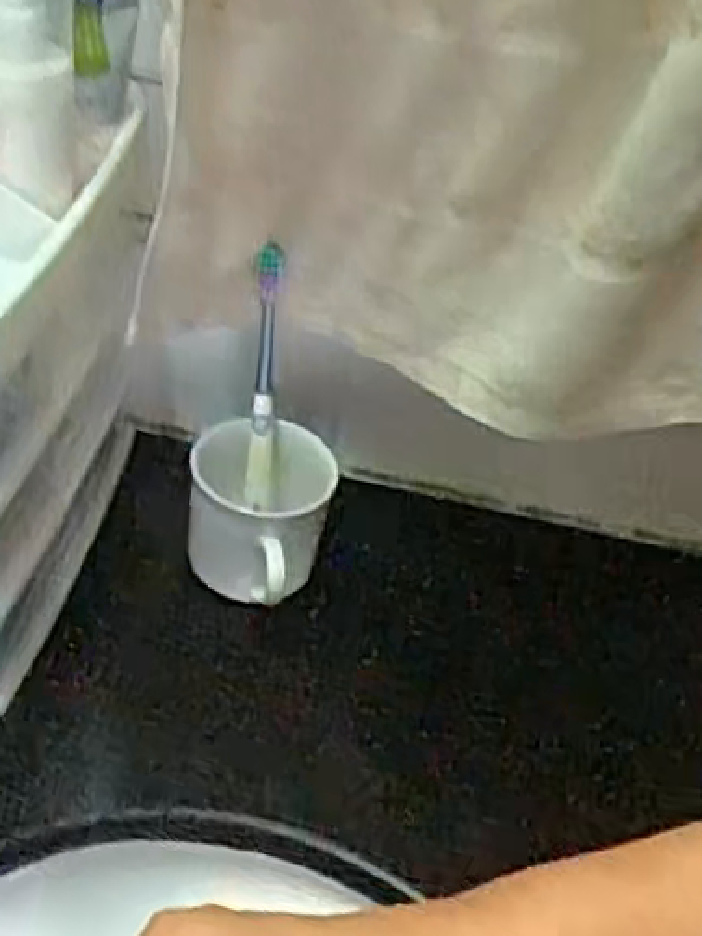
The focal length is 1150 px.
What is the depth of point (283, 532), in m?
0.59
